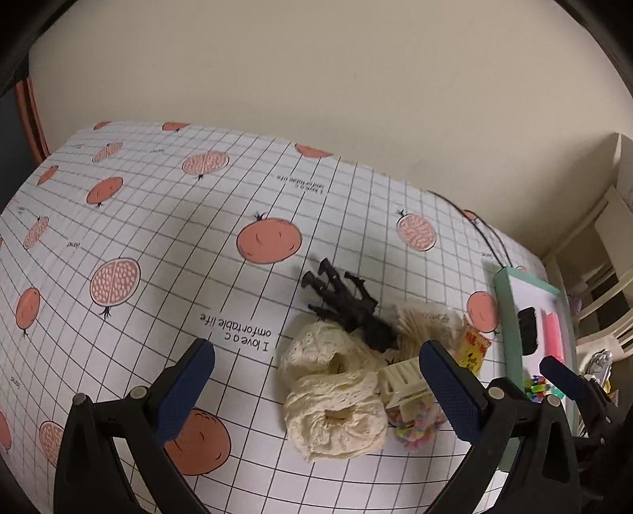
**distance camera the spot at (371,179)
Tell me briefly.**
0.346 meters.

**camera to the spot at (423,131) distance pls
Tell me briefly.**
That's 0.322 meters.

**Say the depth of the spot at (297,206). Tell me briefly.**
The depth is 0.282 meters.

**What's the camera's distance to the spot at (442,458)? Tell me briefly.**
The spot at (442,458) sits about 0.162 meters away.

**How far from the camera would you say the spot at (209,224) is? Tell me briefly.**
Depth: 0.242 meters.

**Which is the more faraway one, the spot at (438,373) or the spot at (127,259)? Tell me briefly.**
The spot at (127,259) is further.

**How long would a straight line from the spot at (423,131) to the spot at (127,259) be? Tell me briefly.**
I get 0.449 meters.

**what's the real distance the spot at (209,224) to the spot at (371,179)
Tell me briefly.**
Roughly 0.242 meters in a straight line.

